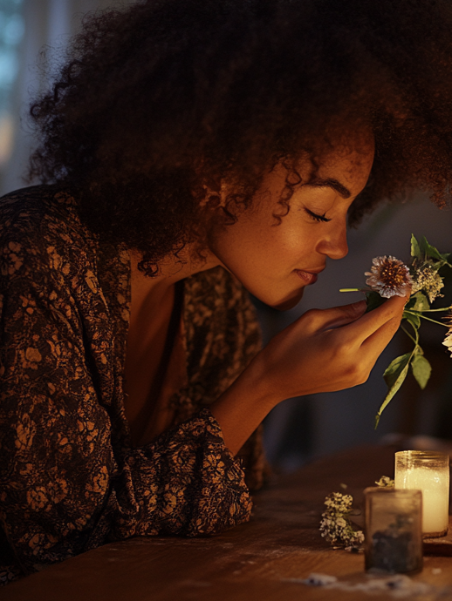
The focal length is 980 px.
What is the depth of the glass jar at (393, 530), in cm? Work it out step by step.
Opposite edges: (393, 487), (393, 572)
Physical size ≈ 8.5 cm
Size in the image = 572 − 487 = 85 px
Depth = focal length × physical size ÷ size in the image = 980 × 8.5 ÷ 85 = 98.0 cm
